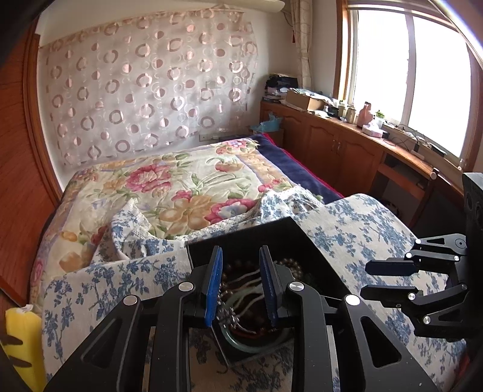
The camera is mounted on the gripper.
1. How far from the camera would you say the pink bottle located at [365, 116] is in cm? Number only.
111.8
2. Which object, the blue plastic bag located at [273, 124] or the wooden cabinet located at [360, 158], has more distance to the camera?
blue plastic bag
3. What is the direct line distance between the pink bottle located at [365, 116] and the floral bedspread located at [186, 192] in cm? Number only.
143.5
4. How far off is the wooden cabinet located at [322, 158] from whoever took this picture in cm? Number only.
146.2
